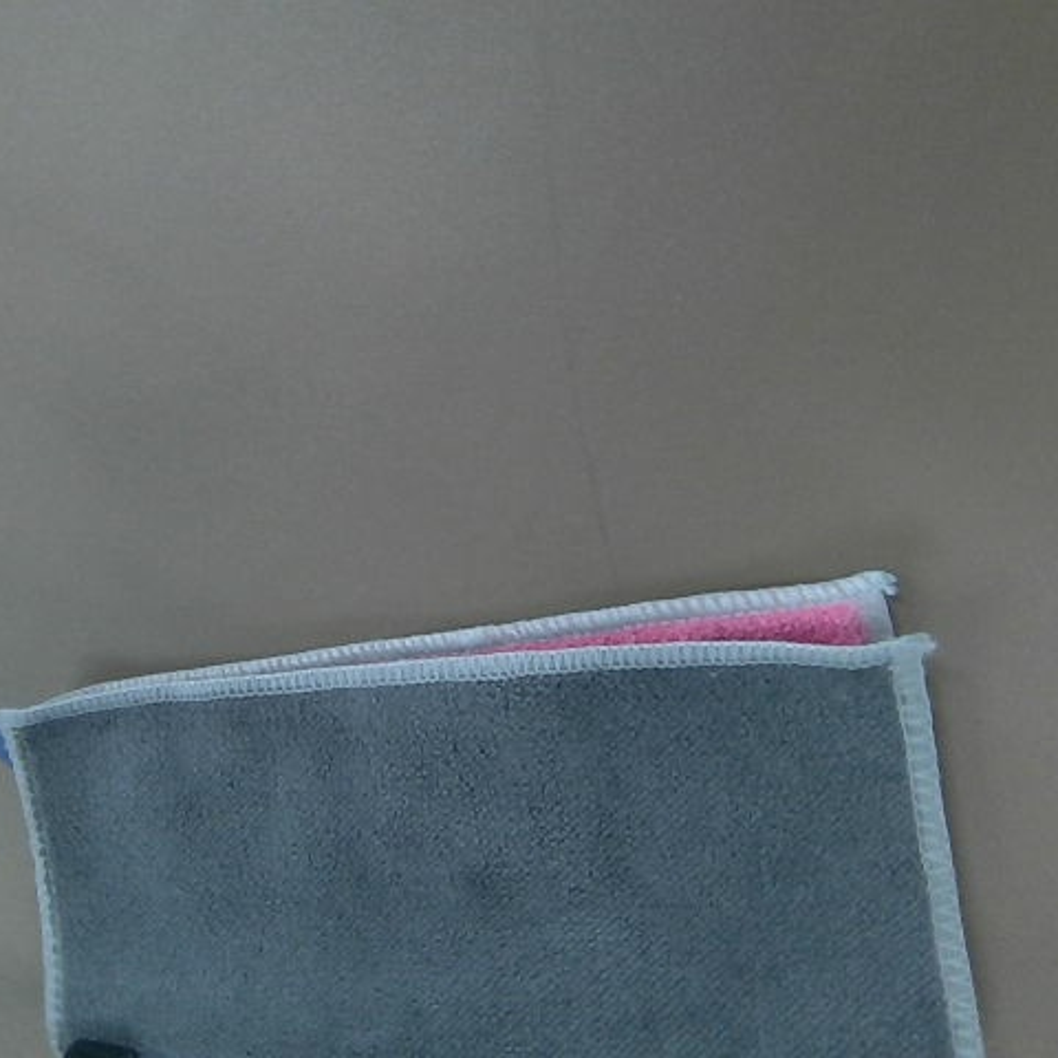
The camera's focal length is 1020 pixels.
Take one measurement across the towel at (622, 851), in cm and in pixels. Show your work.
Actual span ≈ 24.6 cm
Endpoints: (43, 923), (943, 812)
Span in the image = √((943 − 43)² + (923 − 812)²) = 907 px
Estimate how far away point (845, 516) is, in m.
0.235
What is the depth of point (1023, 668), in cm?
22.8
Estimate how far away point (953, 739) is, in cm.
23.5
